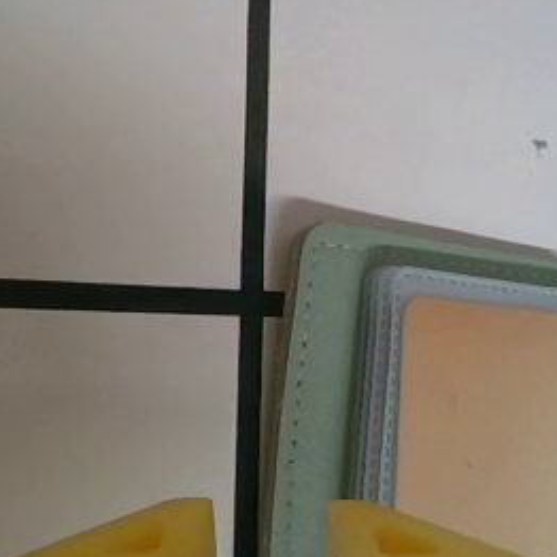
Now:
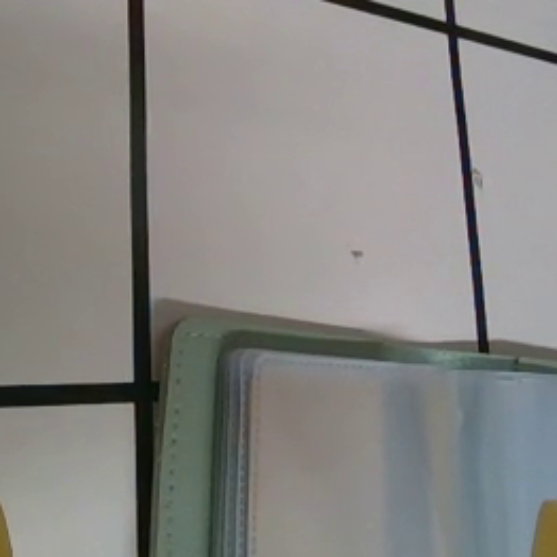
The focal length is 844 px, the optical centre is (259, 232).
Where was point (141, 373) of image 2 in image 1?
[250, 278]
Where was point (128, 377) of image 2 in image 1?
[233, 282]
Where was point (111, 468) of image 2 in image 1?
[210, 405]
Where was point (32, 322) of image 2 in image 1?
[112, 206]
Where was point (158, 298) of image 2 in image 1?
[284, 193]
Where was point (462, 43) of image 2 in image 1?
out of view
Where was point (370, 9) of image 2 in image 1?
out of view
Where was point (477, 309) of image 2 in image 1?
out of view
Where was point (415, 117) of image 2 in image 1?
out of view
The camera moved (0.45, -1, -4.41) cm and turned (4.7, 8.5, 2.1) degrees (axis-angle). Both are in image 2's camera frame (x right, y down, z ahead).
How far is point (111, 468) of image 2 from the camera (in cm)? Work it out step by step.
Match in image 1: (210, 405)
Lens distortion: small
Corrected for the turn = (210, 405) rotated by (-4.7, -8.5, -2.1) degrees = (88, 487)
Parallax in x = 88 - 111 = -23 px
Pixels from centre = 88 - 259 = -171 px
Depth = (focal length * move right - pixels from centre * move ahead) / parallax = (844 * 0.45 - (-171) * (-4.41)) / (-23) = (379.8 - 754.11) / (-23) = -374.31 / (-23) = 16.3 cm
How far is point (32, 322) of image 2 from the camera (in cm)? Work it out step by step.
Match in image 1: (112, 206)
Lens distortion: small
Corrected for the turn = (112, 206) rotated by (-4.7, -8.5, -2.1) degrees = (-21, 284)
Parallax in x = -21 - 32 = -53 px
Pixels from centre = -21 - 259 = -280 px
Depth = (focal length * move right - pixels from centre * move ahead) / parallax = (844 * 0.45 - (-280) * (-4.41)) / (-53) = (379.8 - 1234.8) / (-53) = -855 / (-53) = 16.1 cm
